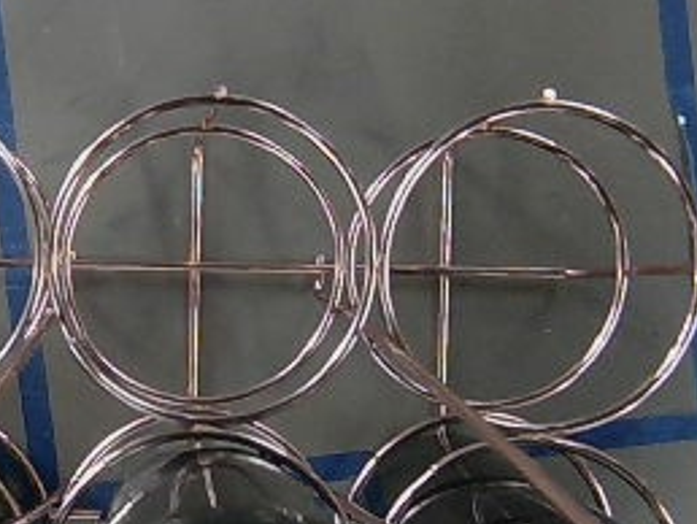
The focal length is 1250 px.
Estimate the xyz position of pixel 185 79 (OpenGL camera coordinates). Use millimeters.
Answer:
(-57, 63, -433)

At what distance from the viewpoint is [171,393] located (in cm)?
43.0

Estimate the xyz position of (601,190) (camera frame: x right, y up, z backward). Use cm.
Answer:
(8.5, 2.4, -44.7)

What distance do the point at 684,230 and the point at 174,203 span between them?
0.586 feet

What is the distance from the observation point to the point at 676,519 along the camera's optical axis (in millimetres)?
457

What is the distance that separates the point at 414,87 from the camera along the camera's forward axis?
0.444 metres

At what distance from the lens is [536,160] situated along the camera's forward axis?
450mm

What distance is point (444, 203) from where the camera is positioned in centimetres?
44.2

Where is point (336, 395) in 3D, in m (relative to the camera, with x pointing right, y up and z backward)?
(-0.004, -0.047, -0.438)

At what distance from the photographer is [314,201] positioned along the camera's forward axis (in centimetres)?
43.8

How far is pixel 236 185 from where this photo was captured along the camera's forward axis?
1.424 ft

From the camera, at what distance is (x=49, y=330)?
427 mm

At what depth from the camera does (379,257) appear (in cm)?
43.3

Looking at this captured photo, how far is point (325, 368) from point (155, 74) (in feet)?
0.385

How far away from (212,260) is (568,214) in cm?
12.5

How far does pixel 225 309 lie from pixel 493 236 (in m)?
0.096
